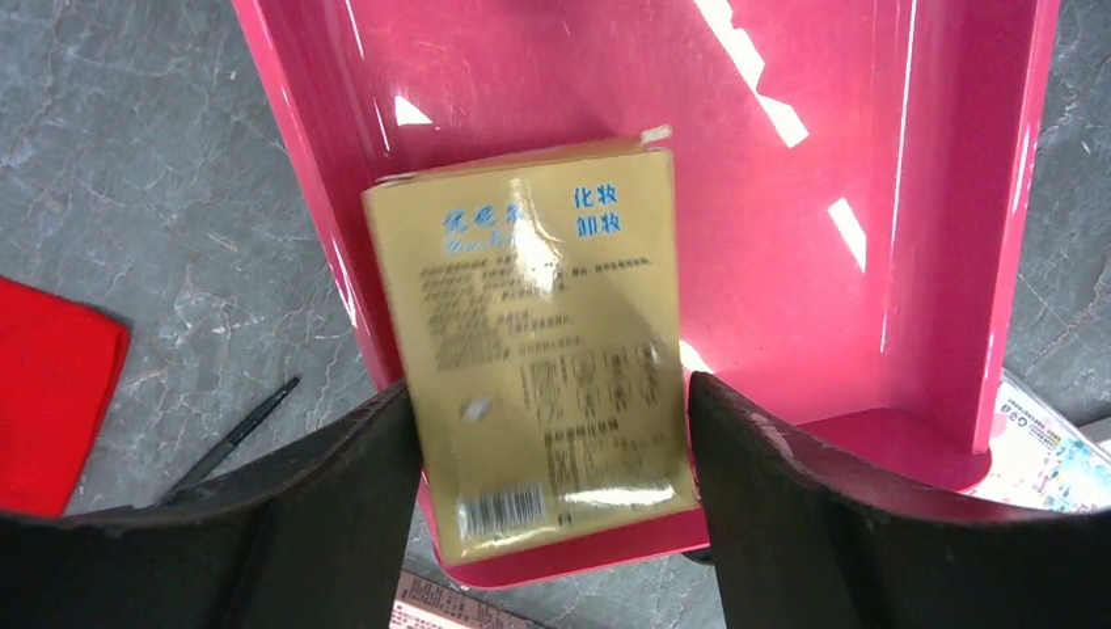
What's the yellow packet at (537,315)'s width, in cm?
6.3cm
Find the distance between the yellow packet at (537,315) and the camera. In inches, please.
5.0in
